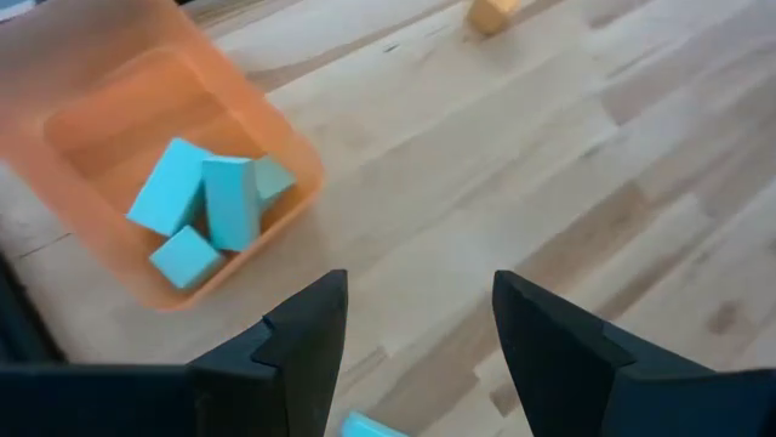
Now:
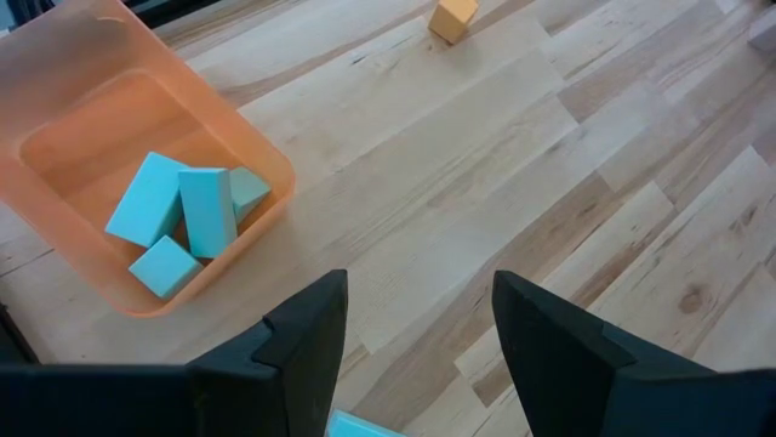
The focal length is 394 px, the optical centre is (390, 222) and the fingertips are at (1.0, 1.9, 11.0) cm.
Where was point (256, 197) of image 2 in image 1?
[281, 188]
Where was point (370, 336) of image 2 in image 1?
[389, 339]
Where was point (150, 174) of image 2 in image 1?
[174, 160]
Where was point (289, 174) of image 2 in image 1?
[316, 166]
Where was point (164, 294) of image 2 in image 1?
[184, 286]
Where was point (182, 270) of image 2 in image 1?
[203, 262]
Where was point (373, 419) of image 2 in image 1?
[390, 424]
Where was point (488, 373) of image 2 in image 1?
[507, 382]
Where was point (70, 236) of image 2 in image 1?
[91, 220]
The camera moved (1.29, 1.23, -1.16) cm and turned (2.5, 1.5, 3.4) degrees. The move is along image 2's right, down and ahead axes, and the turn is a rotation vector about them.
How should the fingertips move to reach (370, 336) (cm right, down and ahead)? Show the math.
Same point in image 1: (389, 339)
Lens distortion: small
Corrected for the turn = (389, 339) rotated by (-2.5, -1.5, -3.4) degrees = (386, 358)
Disparity in y = 358 - 336 = 22 px
Pixels from centre = 358 - 222 = 136 px
Depth = (focal length * move down - pixels from centre * move ahead) / disparity = (394 * 1.23 - 136 * (-1.16)) / 22 = (484.62 - (-157.76)) / 22 = 642.38 / 22 = 29.2 cm
Right of the camera = (x - centre x) * depth / focal length = (370 - 390) * 29.2 / 394 = -1.5 cm
Down from the camera = (y - centre y) * depth / focal length = (336 - 222) * 29.2 / 394 = 8.4 cm
From the fingertips = (right, down, depth) - fingertips = (-1.5, 8.4, 29.2) - (1.0, 1.9, 11.0) = (-2.5, 6.5, 18.2) cm
Between the fingers? no
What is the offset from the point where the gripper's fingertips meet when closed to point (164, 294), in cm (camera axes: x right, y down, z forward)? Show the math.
Same point in image 1: (184, 286)
Lens distortion: small
Corrected for the turn = (184, 286) rotated by (-2.5, -1.5, -3.4) degrees = (174, 318)
Disparity in y = 318 - 294 = 24 px
Pixels from centre = 318 - 222 = 96 px
Depth = (focal length * move down - pixels from centre * move ahead) / disparity = (394 * 1.23 - 96 * (-1.16)) / 24 = (484.62 - (-111.36)) / 24 = 595.98 / 24 = 24.8 cm
Right of the camera: about -14.4 cm
Down from the camera: about 4.6 cm
From the fingertips = (right, down, depth) - fingertips = (-14.4, 4.6, 24.8) - (1.0, 1.9, 11.0) = (-15.4, 2.7, 13.8) cm
Between the fingers? no
